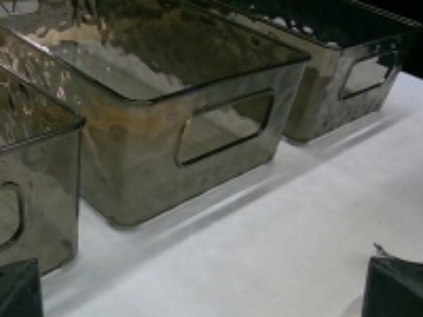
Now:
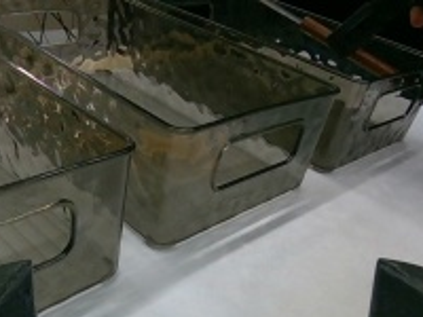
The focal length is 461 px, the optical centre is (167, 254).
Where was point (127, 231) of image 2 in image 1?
[89, 212]
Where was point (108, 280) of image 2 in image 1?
[68, 264]
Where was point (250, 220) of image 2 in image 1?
[220, 197]
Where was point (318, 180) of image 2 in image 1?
[291, 153]
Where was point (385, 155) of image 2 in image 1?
[362, 125]
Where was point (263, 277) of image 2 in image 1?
[232, 257]
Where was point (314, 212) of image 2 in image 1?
[286, 186]
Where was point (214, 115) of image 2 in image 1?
[183, 86]
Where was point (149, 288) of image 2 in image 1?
[111, 272]
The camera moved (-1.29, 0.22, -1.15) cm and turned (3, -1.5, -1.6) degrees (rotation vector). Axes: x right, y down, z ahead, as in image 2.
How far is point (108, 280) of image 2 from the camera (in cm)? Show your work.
In image 1: (68, 264)
Lens distortion: small
With the camera's turn undone = (68, 264) rotated by (-3, 1.5, 1.6) degrees = (80, 285)
Disparity in x = 80 - 108 = -28 px
Pixels from centre = 80 - 167 = -87 px
Depth = (focal length * move right - pixels from centre * move ahead) / disparity = (461 * (-1.29) - (-87) * (-1.15)) / (-28) = (-594.69 - 100.05) / (-28) = -694.74 / (-28) = 24.8 cm
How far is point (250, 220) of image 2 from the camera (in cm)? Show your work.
In image 1: (220, 197)
Lens distortion: small
With the camera's turn undone = (220, 197) rotated by (-3, 1.5, 1.6) degrees = (233, 223)
Disparity in x = 233 - 250 = -17 px
Pixels from centre = 233 - 167 = 66 px
Depth = (focal length * move right - pixels from centre * move ahead) / disparity = (461 * (-1.29) - 66 * (-1.15)) / (-17) = (-594.69 - (-75.9)) / (-17) = -518.79 / (-17) = 30.5 cm
